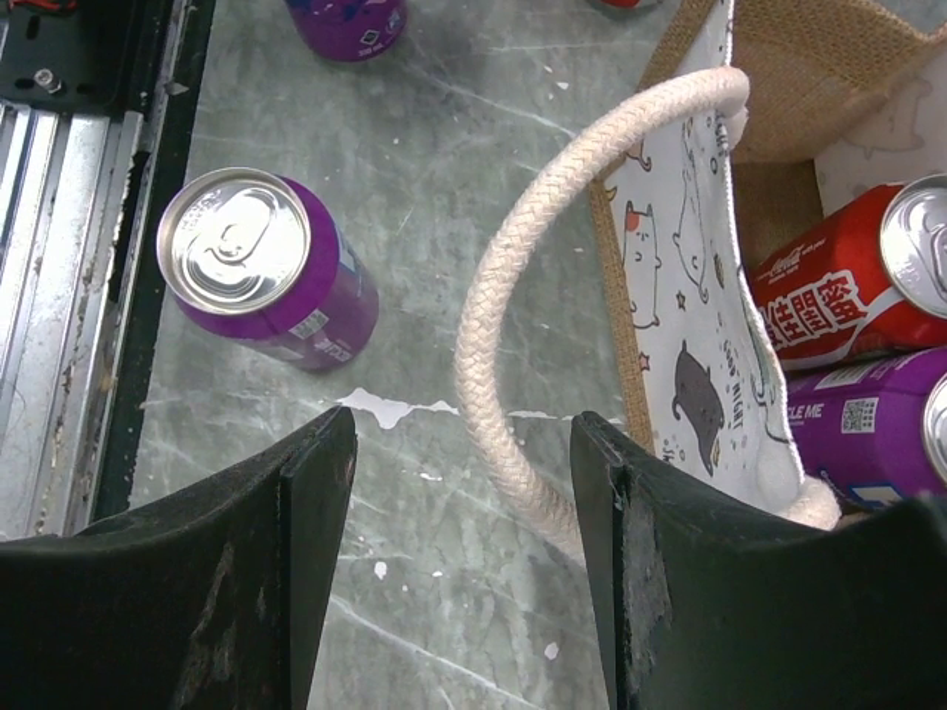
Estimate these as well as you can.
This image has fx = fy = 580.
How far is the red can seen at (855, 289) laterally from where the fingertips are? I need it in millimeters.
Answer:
Right: 139 mm
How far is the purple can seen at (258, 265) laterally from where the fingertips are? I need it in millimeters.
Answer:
Left: 76 mm
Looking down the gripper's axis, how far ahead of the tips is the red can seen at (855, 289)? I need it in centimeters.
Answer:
About 7.0 cm
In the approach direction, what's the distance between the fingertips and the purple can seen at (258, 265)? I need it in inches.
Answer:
About 2.7 in
